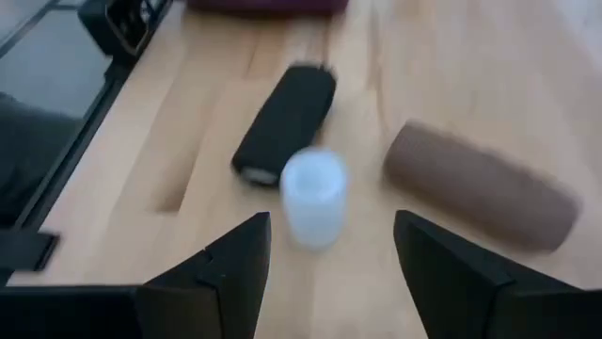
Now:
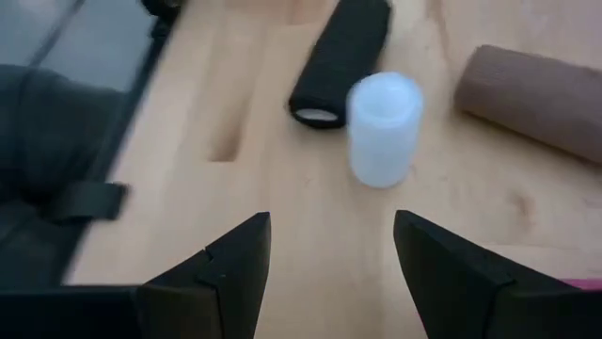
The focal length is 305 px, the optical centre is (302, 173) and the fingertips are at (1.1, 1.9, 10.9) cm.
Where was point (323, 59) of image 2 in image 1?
[268, 123]
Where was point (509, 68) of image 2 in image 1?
[428, 146]
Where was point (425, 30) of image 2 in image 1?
[365, 100]
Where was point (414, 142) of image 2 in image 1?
[343, 210]
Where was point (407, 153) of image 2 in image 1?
[338, 219]
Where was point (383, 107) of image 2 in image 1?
[311, 182]
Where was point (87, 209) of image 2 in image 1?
[12, 260]
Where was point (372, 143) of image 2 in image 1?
[303, 212]
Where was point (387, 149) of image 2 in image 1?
[317, 217]
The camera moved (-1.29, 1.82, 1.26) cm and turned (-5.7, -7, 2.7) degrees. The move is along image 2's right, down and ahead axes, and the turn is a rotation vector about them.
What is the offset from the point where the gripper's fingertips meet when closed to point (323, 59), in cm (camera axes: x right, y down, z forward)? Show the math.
In image 1: (268, 123)
Lens distortion: small
Corrected for the turn = (268, 123) rotated by (5.7, 7, -2.7) degrees = (302, 92)
Parallax in y = 92 - 59 = 33 px
Pixels from centre = 92 - 173 = -81 px
Depth = (focal length * move down - pixels from centre * move ahead) / parallax = (305 * 1.82 - (-81) * 1.26) / 33 = (555.1 - (-102.06)) / 33 = 657.16 / 33 = 19.9 cm
Right of the camera = (x - centre x) * depth / focal length = (323 - 302) * 19.9 / 305 = 1.4 cm
Down from the camera = (y - centre y) * depth / focal length = (59 - 173) * 19.9 / 305 = -7.4 cm
Offset = (right, down, depth) - fingertips = (1.4, -7.4, 19.9) - (1.1, 1.9, 10.9) = (0.3, -9.3, 9.0) cm
Between the fingers? no
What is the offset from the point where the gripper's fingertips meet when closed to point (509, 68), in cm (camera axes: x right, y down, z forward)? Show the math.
In image 1: (428, 146)
Lens distortion: small
Corrected for the turn = (428, 146) rotated by (5.7, 7, -2.7) degrees = (474, 105)
Parallax in y = 105 - 68 = 37 px
Pixels from centre = 105 - 173 = -68 px
Depth = (focal length * move down - pixels from centre * move ahead) / parallax = (305 * 1.82 - (-68) * 1.26) / 37 = (555.1 - (-85.68)) / 37 = 640.78 / 37 = 17.3 cm
Right of the camera: about 11.9 cm
Down from the camera: about -6.0 cm
Offset = (right, down, depth) - fingertips = (11.9, -6.0, 17.3) - (1.1, 1.9, 10.9) = (10.8, -7.9, 6.4) cm
Between the fingers? no
